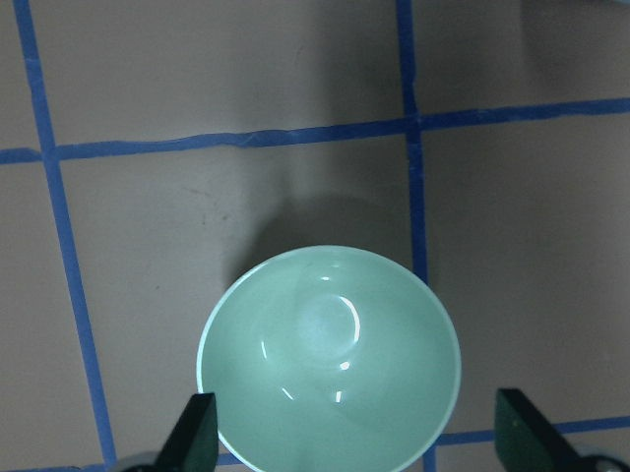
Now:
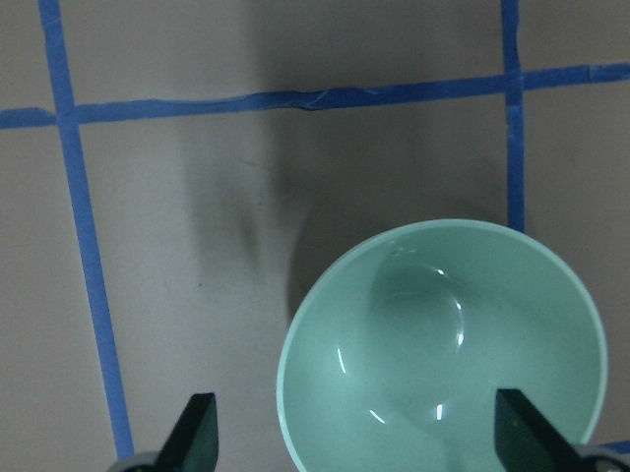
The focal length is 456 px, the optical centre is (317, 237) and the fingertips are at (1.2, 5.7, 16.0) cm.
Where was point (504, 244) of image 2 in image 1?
[386, 269]
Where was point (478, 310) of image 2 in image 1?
[371, 316]
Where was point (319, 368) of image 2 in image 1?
[245, 356]
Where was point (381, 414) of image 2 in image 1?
[295, 395]
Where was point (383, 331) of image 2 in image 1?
[297, 329]
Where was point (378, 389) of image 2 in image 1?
[293, 375]
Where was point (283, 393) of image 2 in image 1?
[202, 372]
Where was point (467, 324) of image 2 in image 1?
[362, 327]
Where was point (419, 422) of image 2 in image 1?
[325, 403]
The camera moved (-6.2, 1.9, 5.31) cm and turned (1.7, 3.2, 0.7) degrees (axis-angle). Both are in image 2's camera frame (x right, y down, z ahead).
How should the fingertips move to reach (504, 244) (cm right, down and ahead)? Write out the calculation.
In image 1: (386, 269)
Lens distortion: small
Corrected for the turn = (386, 269) rotated by (-1.7, -3.2, -0.7) degrees = (361, 282)
Parallax in x = 361 − 504 = -143 px
Pixels from centre = 361 − 317 = 44 px
Depth = (focal length × move right − pixels from centre × move ahead) / parallax = (456 × (-6.2) − 44 × 5.31) / (-143) = (-2827.2 − 233.64) / (-143) = -3060.84 / (-143) = 21.4 cm
Right of the camera = (x − centre x) × depth / focal length = (504 − 317) × 21.4 / 456 = 8.8 cm
Down from the camera = (y − centre y) × depth / focal length = (244 − 237) × 21.4 / 456 = 0.3 cm
From the fingertips = (right, down, depth) − fingertips = (8.8, 0.3, 21.4) − (1.2, 5.7, 16.0) = (7.6, -5.4, 5.4) cm
Would the fingertips close on that exact spot? no
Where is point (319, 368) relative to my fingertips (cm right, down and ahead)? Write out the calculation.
In image 1: (245, 356)
Lens distortion: small
Corrected for the turn = (245, 356) rotated by (-1.7, -3.2, -0.7) degrees = (219, 373)
Parallax in x = 219 − 319 = -100 px
Pixels from centre = 219 − 317 = -98 px
Depth = (focal length × move right − pixels from centre × move ahead) / parallax = (456 × (-6.2) − (-98) × 5.31) / (-100) = (-2827.2 − (-520.38)) / (-100) = -2306.82 / (-100) = 23.1 cm
Right of the camera = (x − centre x) × depth / focal length = (319 − 317) × 23.1 / 456 = 0.1 cm
Down from the camera = (y − centre y) × depth / focal length = (368 − 237) × 23.1 / 456 = 6.6 cm
From the fingertips = (right, down, depth) − fingertips = (0.1, 6.6, 23.1) − (1.2, 5.7, 16.0) = (-1.1, 0.9, 7.1) cm
Would the fingertips close on that exact spot? no
